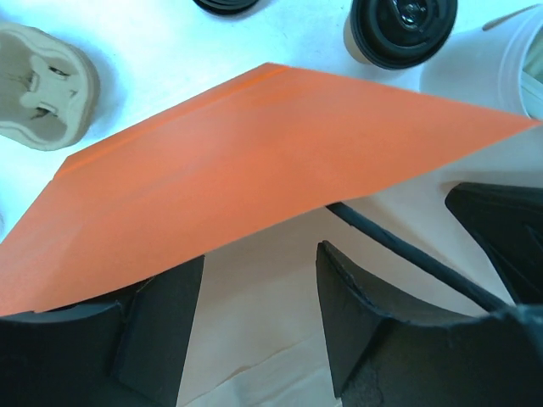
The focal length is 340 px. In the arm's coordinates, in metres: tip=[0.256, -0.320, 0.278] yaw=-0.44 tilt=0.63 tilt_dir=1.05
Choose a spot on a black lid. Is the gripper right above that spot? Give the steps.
Black lid: pixel (399, 34)
Where the gripper would land: (256, 165)
Error right in the image ~ 0.117 m
Error up in the image ~ 0.122 m
Image right, in the arm's axes = (cos(yaw), sin(yaw)) = (cos(-0.44), sin(-0.44)) = (0.905, -0.426)
Image up, in the arm's axes = (-sin(yaw), cos(yaw)) = (0.426, 0.905)
Move = error right * image right + error up * image up = 0.117 * (0.905, -0.426) + 0.122 * (0.426, 0.905) = (0.158, 0.061) m
Target = tip + move = (0.256, -0.320) + (0.158, 0.061) = (0.414, -0.259) m
Length of the move = sqrt(0.158**2 + 0.061**2) = 0.169 m
Lined up (within 0.02 m)? 0.169 >= 0.02, so no
